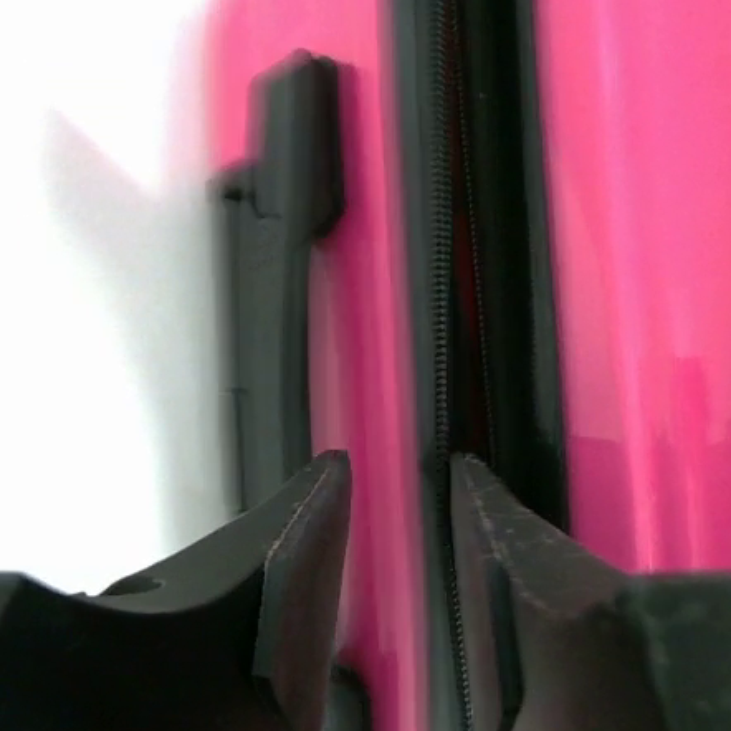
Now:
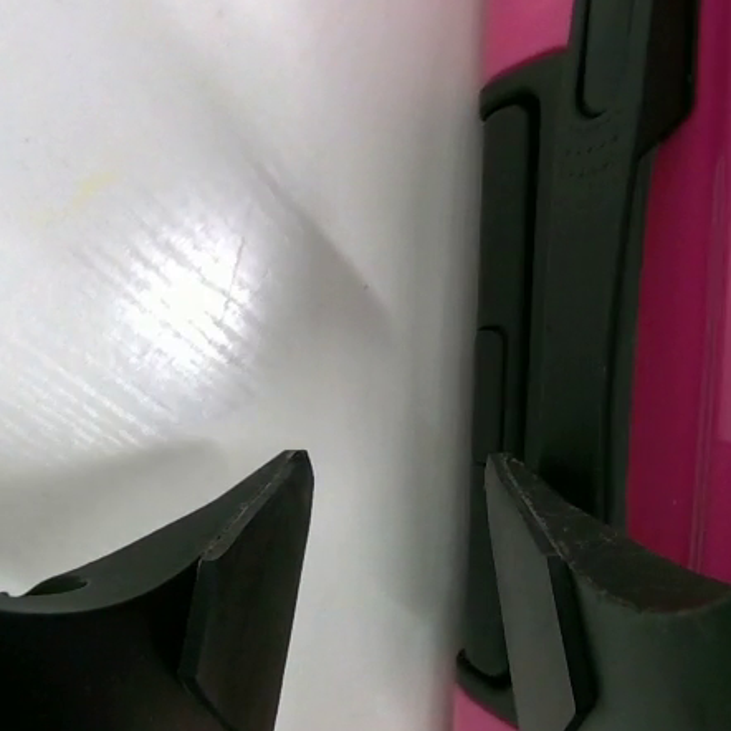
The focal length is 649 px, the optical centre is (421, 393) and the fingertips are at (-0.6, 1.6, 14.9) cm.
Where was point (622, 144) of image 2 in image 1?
[279, 243]
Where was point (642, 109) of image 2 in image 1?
[291, 217]
